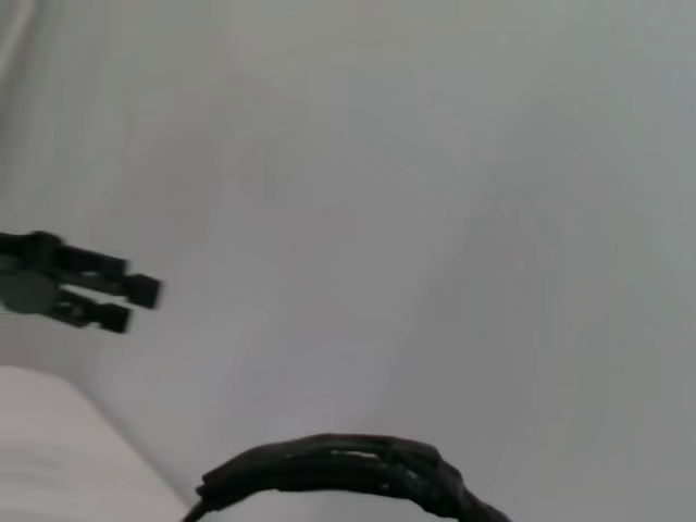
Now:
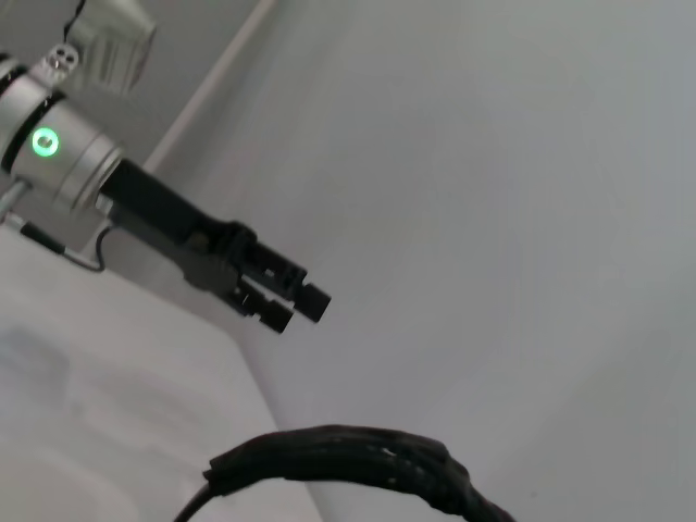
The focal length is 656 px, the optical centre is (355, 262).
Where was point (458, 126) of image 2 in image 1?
[254, 103]
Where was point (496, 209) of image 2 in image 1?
[309, 173]
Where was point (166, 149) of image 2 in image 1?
out of view
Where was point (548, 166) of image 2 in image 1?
[345, 123]
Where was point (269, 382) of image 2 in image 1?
[131, 399]
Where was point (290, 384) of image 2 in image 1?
[154, 394]
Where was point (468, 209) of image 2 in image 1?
[283, 179]
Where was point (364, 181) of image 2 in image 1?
[177, 175]
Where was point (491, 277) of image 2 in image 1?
[319, 237]
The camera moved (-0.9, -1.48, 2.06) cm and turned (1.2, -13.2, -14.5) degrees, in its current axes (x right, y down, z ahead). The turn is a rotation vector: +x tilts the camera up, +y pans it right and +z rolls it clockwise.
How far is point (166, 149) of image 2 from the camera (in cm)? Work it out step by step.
Same point in image 1: out of view, so can't triangulate
Estimated depth ≈ 112.2 cm
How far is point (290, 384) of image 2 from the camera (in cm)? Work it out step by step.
Same point in image 1: (154, 394)
Lens distortion: small
Corrected for the turn = (154, 394) rotated by (-1.2, 13.2, 14.5) degrees = (282, 368)
Parallax in y = 368 - 384 = -16 px
Pixels from centre = 368 - 262 = 106 px
Depth = (focal length × move down - pixels from centre × move ahead) / parallax = (656 × (-1.48) - 106 × 2.06) / (-16) = (-970.88 - 218.36) / (-16) = -1189.24 / (-16) = 74.3 cm
